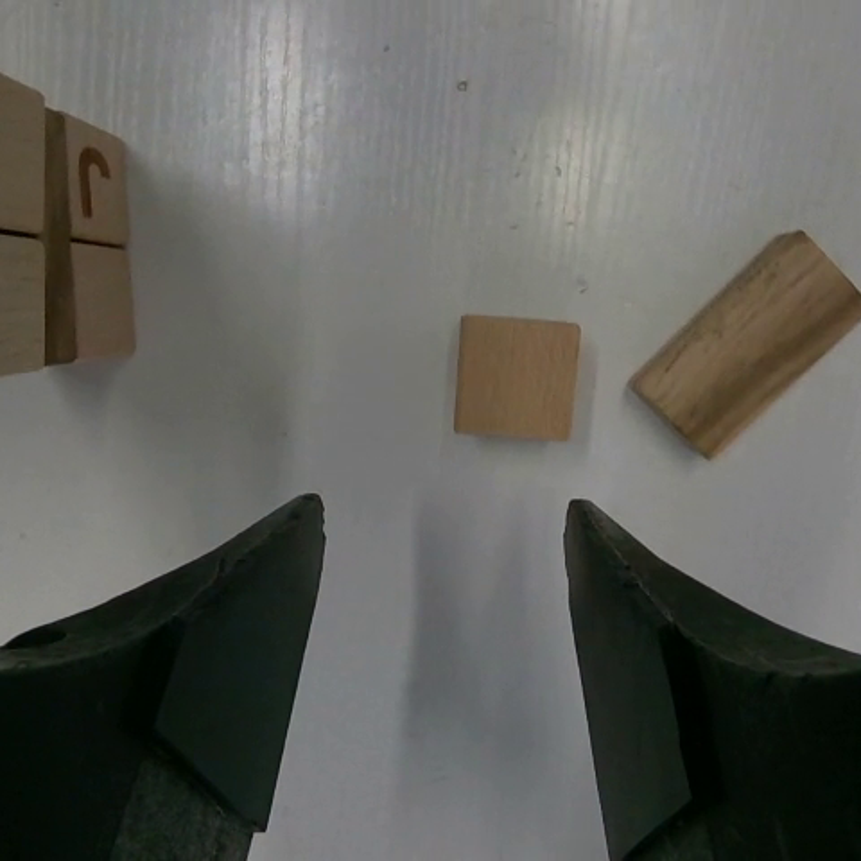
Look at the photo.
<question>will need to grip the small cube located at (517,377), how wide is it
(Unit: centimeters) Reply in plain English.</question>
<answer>The real-world width of the small cube located at (517,377) is close to 2.9 centimeters.</answer>
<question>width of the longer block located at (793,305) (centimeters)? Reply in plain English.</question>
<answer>A grasp on the longer block located at (793,305) requires a jaw opening of about 3.1 centimeters.</answer>
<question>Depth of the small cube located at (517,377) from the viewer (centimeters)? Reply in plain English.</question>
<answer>In camera coordinates, the small cube located at (517,377) has a depth of 17.6 centimeters.</answer>
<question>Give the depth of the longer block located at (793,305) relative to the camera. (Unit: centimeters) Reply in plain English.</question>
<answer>From the lens, the longer block located at (793,305) is about 18.6 centimeters away.</answer>
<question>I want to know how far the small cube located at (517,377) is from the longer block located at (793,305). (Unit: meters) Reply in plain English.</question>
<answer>Taking depth into account, the small cube located at (517,377) and the longer block located at (793,305) are 0.077 meters apart.</answer>
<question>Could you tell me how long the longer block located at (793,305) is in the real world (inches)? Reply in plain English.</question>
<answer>Tip to tip, the longer block located at (793,305) measures about 2.3 inches.</answer>
